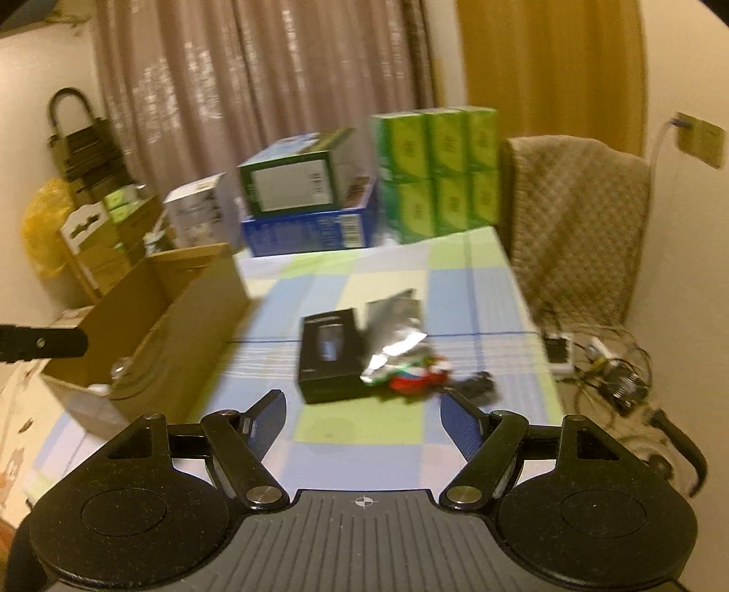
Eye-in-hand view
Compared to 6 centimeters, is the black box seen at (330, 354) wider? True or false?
True
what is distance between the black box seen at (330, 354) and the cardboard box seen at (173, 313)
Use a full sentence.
The distance separating the black box seen at (330, 354) and the cardboard box seen at (173, 313) is roughly 21.5 centimeters.
